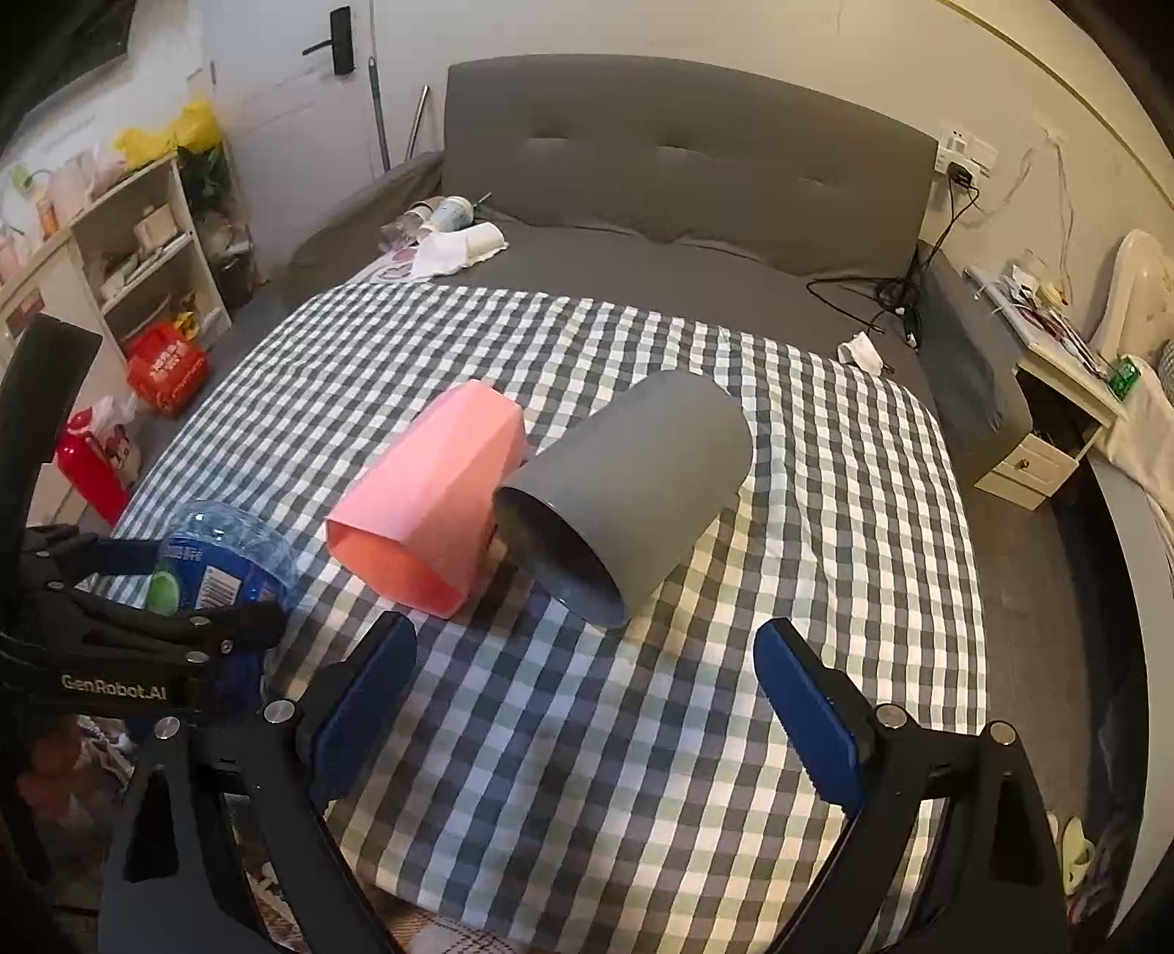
Sweeping your eyes across the image from right to left, which do you reach first, the grey round cup at (629,492) or the pink faceted cup at (432,498)?
the grey round cup
After swapping the positions of the pink faceted cup at (432,498) and the grey round cup at (629,492) in an editor, which side of the grey round cup at (629,492) is the pink faceted cup at (432,498) on, left or right?
right
